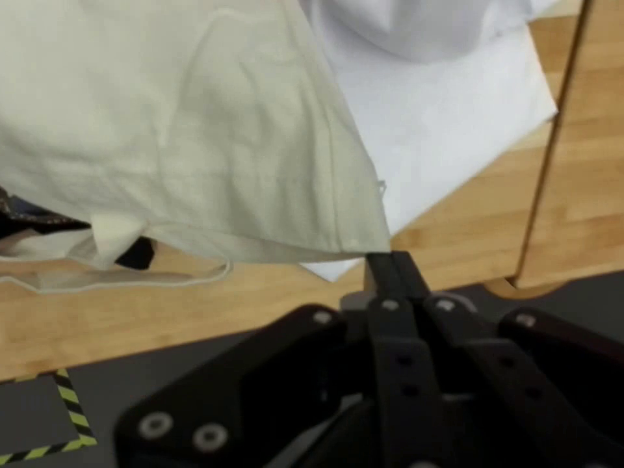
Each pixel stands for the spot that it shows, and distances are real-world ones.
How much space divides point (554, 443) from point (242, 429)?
52 millimetres

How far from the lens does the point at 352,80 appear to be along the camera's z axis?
0.41 metres

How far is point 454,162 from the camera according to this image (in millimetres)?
470

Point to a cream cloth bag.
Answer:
[183,136]

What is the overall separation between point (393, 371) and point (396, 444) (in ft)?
0.07

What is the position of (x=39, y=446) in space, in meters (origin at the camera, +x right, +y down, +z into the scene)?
(-0.993, 0.774, 1.728)

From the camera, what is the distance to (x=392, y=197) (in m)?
0.47

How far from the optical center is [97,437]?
178.6 centimetres

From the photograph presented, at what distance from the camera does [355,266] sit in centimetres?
53.7

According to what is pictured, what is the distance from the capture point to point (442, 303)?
0.13m

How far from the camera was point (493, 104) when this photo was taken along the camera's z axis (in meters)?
0.47

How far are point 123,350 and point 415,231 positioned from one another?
0.34 m

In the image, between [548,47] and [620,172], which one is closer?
[548,47]

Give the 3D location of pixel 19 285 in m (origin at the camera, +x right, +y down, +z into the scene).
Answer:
(-0.268, 0.047, 0.433)

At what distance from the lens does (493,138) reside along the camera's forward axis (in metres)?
0.48

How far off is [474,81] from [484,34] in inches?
1.70

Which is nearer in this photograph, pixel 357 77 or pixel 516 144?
pixel 357 77

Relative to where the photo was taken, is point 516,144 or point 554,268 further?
point 554,268
